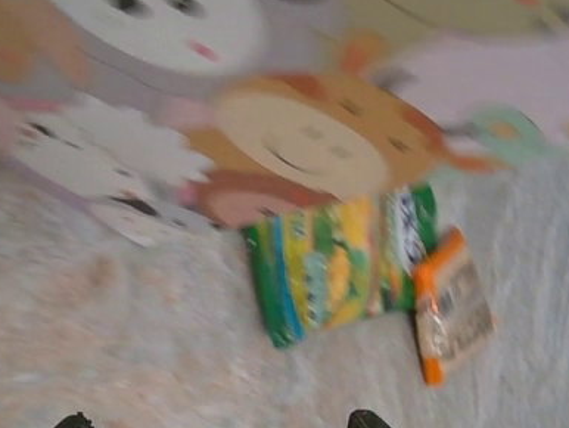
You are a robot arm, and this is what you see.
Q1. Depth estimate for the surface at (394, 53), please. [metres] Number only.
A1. 0.109

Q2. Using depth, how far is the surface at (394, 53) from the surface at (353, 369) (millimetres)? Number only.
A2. 245

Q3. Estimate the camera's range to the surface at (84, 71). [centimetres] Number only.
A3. 13.5

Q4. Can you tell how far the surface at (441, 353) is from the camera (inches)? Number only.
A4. 14.3

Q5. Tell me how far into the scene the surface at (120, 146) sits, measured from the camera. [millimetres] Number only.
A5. 167

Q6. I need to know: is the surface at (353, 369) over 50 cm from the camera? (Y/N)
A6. N

